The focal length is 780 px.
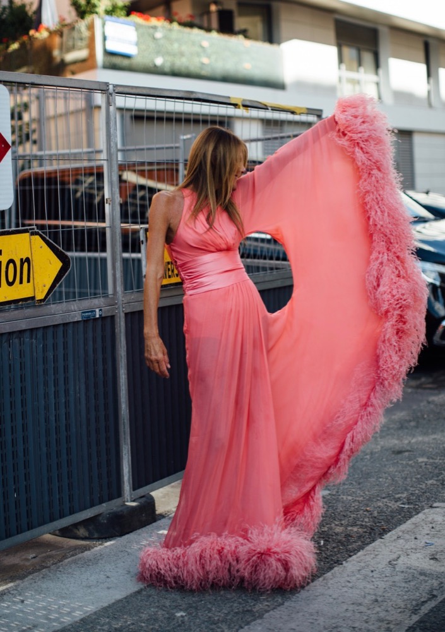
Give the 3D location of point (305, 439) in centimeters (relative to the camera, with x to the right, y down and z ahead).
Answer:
(38, 57, 364)

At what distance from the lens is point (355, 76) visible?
21078mm

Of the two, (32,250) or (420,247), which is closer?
(32,250)

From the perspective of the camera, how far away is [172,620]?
10.1 feet

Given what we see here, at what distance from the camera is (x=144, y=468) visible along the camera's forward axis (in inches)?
169

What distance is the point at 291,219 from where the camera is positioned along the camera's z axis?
12.3 feet

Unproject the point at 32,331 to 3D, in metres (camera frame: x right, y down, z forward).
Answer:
(-0.90, 0.07, 3.72)

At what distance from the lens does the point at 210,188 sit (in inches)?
138

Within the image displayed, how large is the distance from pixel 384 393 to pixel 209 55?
1384 centimetres

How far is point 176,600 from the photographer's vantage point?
3248 mm

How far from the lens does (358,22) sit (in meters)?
21.3

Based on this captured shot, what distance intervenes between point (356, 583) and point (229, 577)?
1.78 feet

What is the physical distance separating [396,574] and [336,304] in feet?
4.02

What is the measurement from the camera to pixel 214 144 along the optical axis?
349 centimetres

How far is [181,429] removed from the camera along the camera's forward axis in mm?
4543

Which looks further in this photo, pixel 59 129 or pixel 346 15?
pixel 346 15

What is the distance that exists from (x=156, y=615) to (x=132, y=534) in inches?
38.7

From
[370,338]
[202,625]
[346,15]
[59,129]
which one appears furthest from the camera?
[346,15]

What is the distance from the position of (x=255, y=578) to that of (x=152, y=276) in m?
1.36

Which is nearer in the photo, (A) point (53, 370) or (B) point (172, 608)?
(B) point (172, 608)

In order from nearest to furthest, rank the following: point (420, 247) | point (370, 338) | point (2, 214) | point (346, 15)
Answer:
point (370, 338), point (420, 247), point (2, 214), point (346, 15)

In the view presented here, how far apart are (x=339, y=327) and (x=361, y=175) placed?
0.70 meters

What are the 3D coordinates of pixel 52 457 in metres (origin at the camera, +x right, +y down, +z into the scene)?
(-0.83, 0.69, 3.82)
